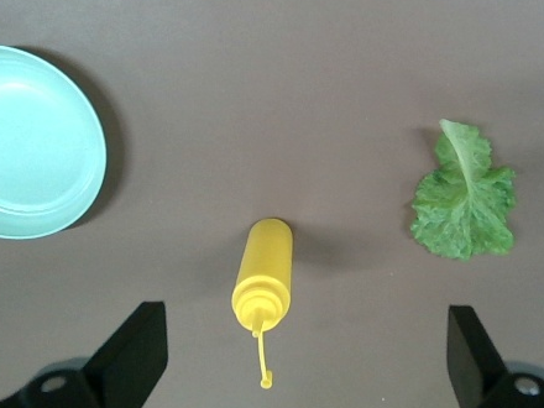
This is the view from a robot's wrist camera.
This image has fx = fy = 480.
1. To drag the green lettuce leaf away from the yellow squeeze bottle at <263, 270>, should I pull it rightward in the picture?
Yes
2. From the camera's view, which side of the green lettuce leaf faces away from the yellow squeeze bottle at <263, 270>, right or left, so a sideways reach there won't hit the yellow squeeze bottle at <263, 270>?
Right
